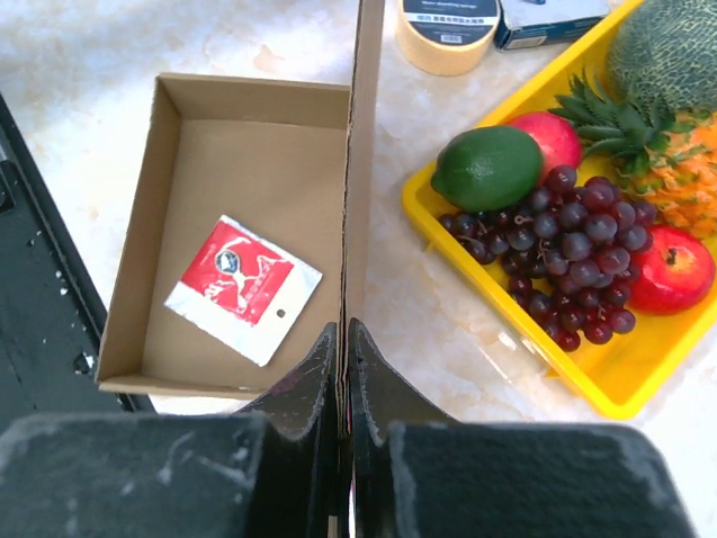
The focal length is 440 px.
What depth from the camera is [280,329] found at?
0.379 meters

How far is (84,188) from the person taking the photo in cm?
40.7

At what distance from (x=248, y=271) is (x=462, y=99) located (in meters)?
0.278

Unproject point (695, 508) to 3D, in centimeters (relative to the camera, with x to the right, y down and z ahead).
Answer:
(28.4, 20.2, 36.8)

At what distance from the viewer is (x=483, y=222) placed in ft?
1.195

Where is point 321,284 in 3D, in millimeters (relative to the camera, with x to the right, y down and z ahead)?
(-33, 14, 395)

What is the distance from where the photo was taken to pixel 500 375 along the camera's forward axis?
386mm

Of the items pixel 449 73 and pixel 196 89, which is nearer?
pixel 196 89

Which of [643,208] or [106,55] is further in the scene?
[106,55]

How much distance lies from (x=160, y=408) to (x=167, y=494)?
14.84 inches

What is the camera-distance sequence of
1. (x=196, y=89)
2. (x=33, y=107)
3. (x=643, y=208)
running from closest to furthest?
(x=643, y=208)
(x=196, y=89)
(x=33, y=107)

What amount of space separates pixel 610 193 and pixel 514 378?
0.568 ft

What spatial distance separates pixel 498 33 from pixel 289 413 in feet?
1.628

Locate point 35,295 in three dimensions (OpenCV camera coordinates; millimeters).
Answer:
(-279, 23, 376)

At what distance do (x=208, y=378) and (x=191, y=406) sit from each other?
26 millimetres

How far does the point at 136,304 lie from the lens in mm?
360

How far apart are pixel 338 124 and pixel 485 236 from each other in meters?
0.181

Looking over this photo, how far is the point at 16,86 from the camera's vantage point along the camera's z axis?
0.429 m

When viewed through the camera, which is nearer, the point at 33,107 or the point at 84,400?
the point at 84,400

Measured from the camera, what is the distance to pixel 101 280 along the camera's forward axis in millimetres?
386

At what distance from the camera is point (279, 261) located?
391mm

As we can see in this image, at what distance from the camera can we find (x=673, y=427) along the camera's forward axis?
38.3 cm

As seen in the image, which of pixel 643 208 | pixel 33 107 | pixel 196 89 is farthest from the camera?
pixel 33 107
